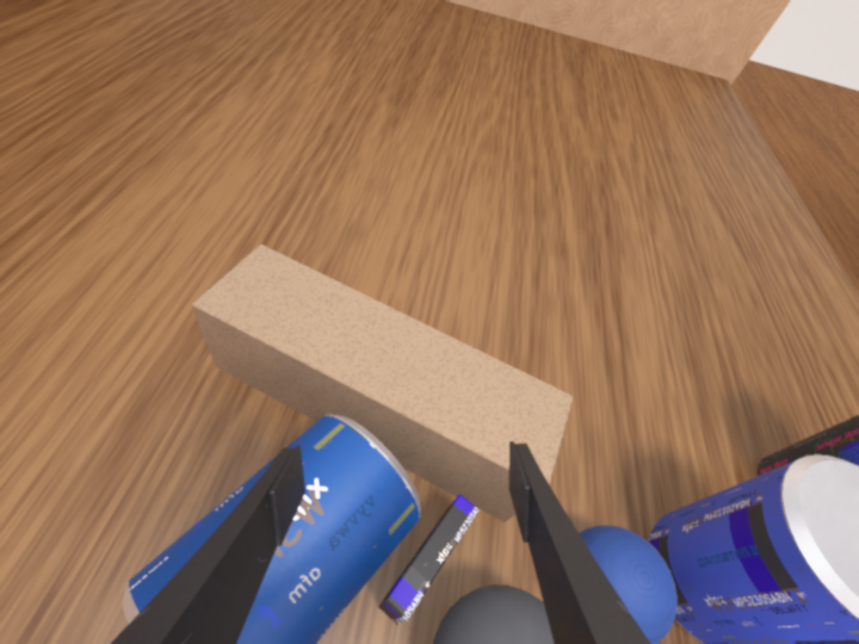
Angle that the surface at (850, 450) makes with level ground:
90°
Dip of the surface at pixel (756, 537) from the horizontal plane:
90°
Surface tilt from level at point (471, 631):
49°
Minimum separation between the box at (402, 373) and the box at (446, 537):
0.4 in
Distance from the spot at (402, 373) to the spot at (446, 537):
3.3 in
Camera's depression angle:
51°
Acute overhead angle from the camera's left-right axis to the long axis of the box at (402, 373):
25°
